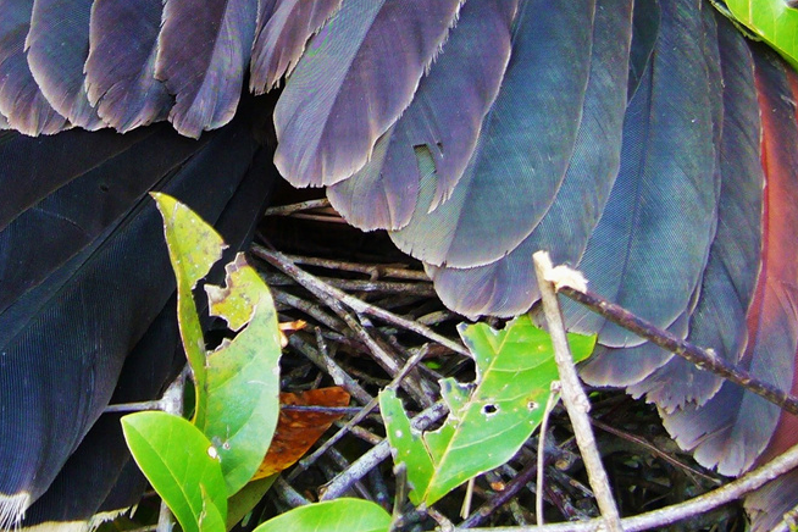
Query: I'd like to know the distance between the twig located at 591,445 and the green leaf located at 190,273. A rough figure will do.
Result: Roughly 14 cm.
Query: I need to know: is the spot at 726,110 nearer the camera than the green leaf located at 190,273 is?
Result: No.
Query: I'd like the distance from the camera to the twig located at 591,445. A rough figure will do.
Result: Roughly 51 cm.
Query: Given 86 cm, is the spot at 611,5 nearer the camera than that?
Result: Yes.
